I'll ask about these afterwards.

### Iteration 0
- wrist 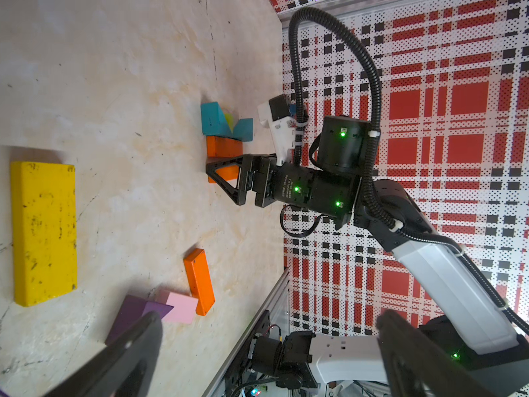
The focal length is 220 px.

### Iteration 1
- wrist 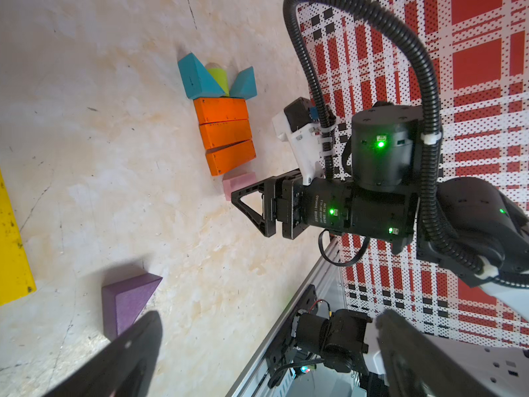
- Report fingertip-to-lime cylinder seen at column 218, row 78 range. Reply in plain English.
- Distance from the fingertips to the lime cylinder seen at column 218, row 78: 28.8 cm.
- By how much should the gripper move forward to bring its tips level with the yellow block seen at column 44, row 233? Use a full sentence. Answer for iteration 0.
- The forward distance from the fingertips along the gripper's pointing direction to the yellow block seen at column 44, row 233 is 6.1 cm.
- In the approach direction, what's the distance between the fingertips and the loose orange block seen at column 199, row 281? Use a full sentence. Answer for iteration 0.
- In the gripper's forward direction, the gap from the tips to the loose orange block seen at column 199, row 281 measures 16.0 cm.
